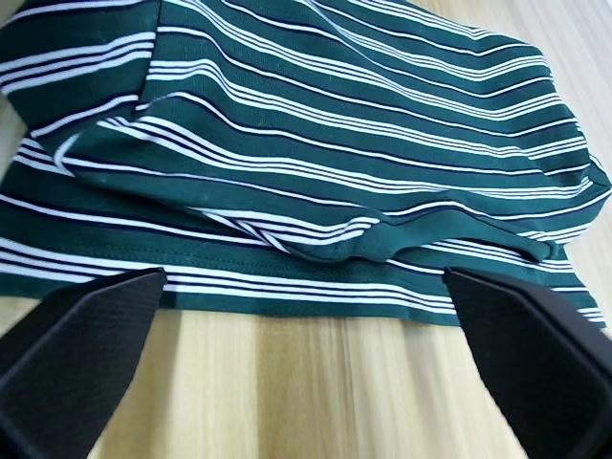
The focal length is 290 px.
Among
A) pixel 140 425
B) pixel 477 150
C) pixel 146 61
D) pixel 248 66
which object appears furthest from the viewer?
pixel 477 150

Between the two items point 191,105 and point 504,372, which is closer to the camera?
point 504,372

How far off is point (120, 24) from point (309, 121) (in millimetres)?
90

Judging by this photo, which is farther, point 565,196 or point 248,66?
point 565,196

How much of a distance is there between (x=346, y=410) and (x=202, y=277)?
0.260ft

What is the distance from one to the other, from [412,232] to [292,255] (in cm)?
6.6

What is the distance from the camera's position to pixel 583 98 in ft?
1.078

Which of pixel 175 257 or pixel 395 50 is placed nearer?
pixel 175 257

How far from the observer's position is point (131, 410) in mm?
93

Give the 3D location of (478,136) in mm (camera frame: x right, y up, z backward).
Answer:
(124, 81, -210)

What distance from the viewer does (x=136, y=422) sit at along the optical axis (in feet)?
0.304

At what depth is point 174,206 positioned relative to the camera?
0.367 ft

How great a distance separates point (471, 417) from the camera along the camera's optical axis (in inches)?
5.49

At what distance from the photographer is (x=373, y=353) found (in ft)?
0.430

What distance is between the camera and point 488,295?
74mm

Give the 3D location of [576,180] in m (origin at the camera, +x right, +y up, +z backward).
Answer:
(0.194, 0.049, -0.207)

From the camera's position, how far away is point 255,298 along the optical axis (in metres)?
0.117

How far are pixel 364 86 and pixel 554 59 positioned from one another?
320 millimetres

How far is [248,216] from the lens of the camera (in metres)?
0.120

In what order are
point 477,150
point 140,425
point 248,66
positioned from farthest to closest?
point 477,150 → point 248,66 → point 140,425

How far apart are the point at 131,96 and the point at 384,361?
0.155 meters

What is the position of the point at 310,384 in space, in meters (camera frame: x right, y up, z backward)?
(0.002, -0.055, -0.117)
